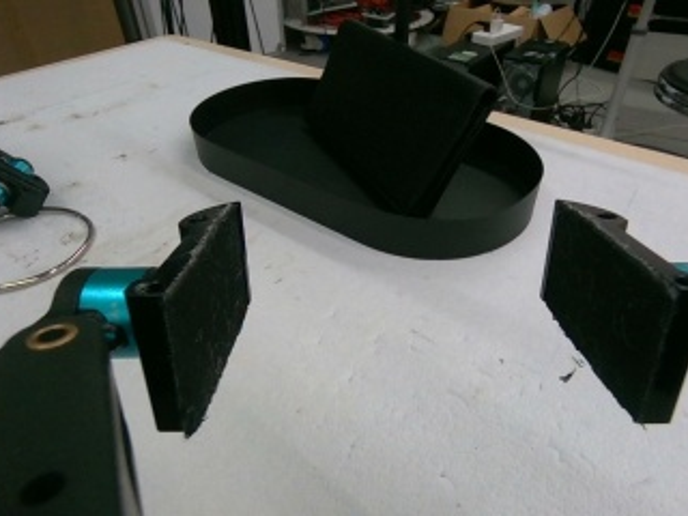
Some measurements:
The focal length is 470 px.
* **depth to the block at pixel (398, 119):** 324 millimeters
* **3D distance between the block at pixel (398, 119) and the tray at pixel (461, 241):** 105 millimeters
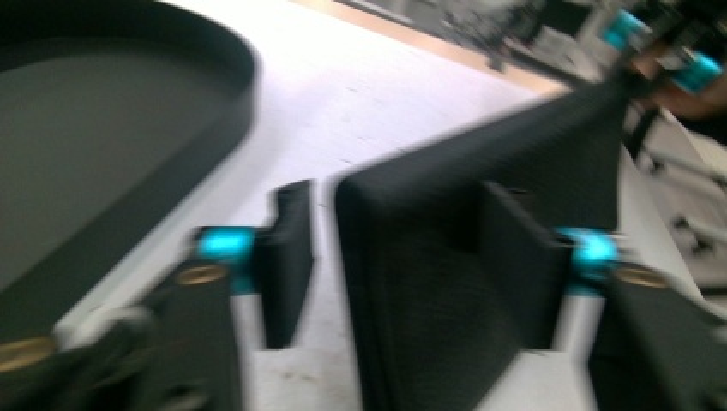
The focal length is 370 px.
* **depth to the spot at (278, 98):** 255 millimeters
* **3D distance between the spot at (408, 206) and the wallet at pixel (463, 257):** 26 millimeters
